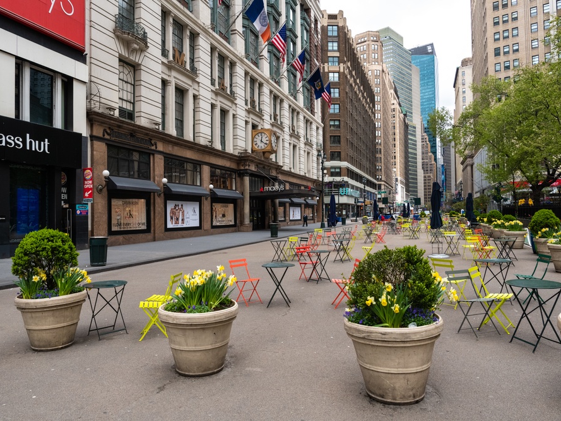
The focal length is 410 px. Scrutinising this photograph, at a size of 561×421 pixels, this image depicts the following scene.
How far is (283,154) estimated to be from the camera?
47078mm

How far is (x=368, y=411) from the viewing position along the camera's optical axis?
3.69 metres

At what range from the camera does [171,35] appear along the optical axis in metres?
27.1

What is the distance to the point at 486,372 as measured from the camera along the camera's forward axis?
4641mm

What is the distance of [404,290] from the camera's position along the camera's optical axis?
4.10m

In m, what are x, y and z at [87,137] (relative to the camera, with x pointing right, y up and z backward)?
(-9.66, 3.63, -20.14)

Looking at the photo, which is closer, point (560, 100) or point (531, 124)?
point (560, 100)

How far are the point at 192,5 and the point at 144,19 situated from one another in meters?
7.12

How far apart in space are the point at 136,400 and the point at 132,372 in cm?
77

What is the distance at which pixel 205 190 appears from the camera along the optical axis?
29.7 meters

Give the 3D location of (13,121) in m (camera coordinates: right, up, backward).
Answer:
(-10.72, 3.57, -16.10)

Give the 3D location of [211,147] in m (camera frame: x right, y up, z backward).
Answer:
(-5.24, 4.80, -30.82)

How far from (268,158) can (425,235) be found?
16.8m

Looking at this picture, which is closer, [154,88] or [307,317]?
[307,317]

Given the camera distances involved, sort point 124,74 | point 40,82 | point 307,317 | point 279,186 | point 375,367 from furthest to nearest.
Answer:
point 279,186, point 124,74, point 40,82, point 307,317, point 375,367

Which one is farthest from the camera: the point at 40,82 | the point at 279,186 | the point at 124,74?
the point at 279,186

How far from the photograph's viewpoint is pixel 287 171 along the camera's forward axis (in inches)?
1854

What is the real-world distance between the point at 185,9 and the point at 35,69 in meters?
13.4

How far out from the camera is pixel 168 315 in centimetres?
437

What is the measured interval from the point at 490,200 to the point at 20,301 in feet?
228

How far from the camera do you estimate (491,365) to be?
191 inches

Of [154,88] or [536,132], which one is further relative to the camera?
[536,132]

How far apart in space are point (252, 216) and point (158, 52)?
60.2 feet
